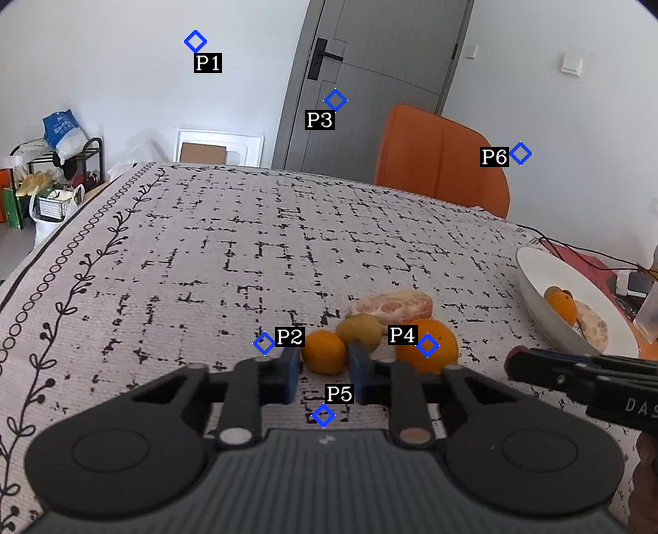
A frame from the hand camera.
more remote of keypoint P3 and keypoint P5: keypoint P3
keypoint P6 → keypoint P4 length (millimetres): 1255
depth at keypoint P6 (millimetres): 1010
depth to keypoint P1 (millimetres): 1078
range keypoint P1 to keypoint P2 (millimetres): 1616
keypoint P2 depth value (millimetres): 169
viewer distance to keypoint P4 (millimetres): 160
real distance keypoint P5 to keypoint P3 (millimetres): 1602
